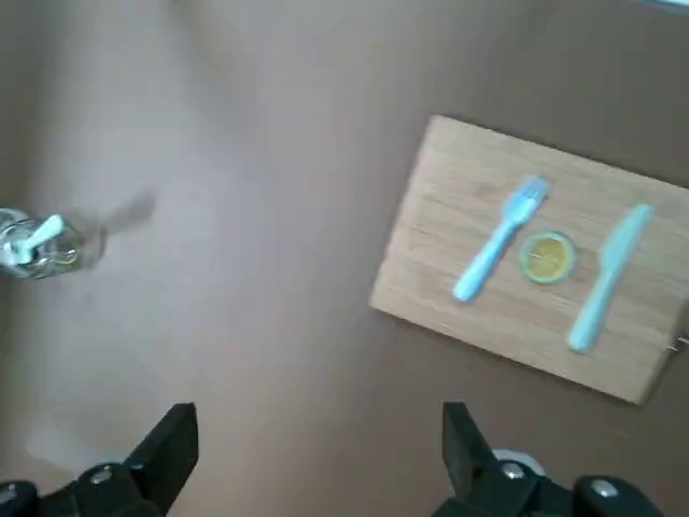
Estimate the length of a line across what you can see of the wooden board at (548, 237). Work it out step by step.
True span ≈ 24.3 cm
Opposite edges: (509, 357), (576, 156)
Apparent span = √((576 − 509)² + (357 − 156)²) = 212 px
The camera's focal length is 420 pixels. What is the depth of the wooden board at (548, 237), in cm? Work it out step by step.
Depth = focal length × true span / apparent span = 420 × 24.3 / 212 = 48.1 cm
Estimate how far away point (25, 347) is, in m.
0.675
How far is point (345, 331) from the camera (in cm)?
55.3
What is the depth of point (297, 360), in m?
0.575
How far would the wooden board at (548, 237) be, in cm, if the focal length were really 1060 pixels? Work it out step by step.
Depth = focal length × true span / apparent span = 1060 × 24.3 / 212 = 121.5 cm
